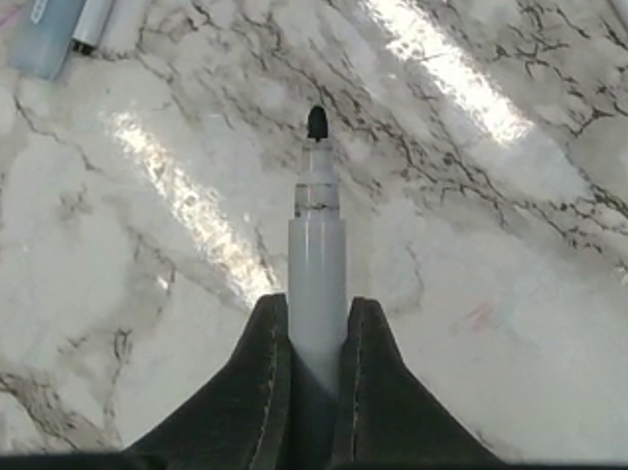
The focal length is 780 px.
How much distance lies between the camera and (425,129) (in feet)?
0.941

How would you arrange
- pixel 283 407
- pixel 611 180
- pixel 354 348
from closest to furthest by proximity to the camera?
pixel 283 407 → pixel 354 348 → pixel 611 180

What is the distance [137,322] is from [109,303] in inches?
0.58

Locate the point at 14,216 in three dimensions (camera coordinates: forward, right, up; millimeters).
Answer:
(337, -127, 8)

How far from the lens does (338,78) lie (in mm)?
298

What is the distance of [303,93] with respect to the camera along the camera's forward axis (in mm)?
302

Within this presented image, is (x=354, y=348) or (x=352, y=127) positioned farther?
(x=352, y=127)

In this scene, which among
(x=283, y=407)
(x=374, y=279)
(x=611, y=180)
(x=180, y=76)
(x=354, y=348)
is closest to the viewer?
(x=283, y=407)

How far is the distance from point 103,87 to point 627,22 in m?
0.208

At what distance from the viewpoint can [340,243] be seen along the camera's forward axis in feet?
0.385

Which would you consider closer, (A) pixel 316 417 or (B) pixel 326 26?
(A) pixel 316 417

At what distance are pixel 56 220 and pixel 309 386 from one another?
0.816ft

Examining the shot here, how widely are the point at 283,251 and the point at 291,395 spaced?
0.201m

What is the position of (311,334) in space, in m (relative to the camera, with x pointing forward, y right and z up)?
(0.119, 0.000, -0.015)

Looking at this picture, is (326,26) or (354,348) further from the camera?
(326,26)

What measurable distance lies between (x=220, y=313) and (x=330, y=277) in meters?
0.197

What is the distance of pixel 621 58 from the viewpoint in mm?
268

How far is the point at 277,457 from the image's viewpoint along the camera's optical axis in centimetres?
7.9

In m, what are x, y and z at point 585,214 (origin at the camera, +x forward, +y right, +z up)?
(0.269, 0.096, 0.007)

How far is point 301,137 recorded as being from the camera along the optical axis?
301mm

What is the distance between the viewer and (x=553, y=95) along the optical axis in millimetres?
274

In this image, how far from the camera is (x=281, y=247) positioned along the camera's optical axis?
0.302 meters

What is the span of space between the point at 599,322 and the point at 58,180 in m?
0.223
